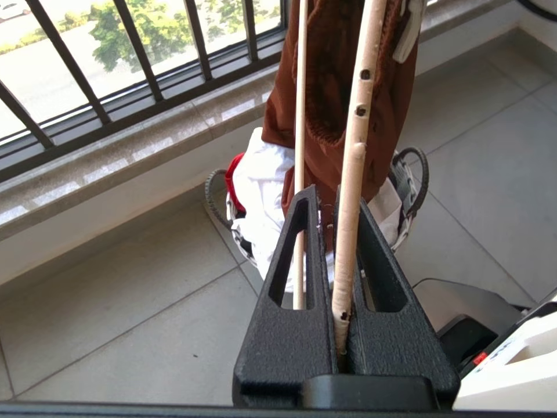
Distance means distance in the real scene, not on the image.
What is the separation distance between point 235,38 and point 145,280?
2.198ft

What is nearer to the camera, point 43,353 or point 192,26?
point 192,26

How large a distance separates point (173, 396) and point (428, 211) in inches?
33.48

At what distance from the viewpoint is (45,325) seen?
3.210 feet

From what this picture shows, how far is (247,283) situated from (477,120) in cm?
94.6

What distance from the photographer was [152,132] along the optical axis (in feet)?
3.027

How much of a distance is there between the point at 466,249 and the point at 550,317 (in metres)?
0.659

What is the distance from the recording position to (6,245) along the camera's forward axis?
88.2 cm

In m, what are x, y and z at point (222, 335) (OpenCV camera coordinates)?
(-0.141, 0.320, 0.957)

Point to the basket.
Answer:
(420, 175)

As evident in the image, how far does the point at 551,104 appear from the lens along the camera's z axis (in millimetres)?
1298

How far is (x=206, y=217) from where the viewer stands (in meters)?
1.120

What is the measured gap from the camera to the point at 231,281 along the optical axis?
1.025m

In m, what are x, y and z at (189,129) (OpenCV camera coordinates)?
(-0.214, -0.191, 0.924)

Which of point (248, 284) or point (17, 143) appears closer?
point (17, 143)

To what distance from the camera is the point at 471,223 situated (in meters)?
1.089

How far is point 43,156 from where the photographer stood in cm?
83.6
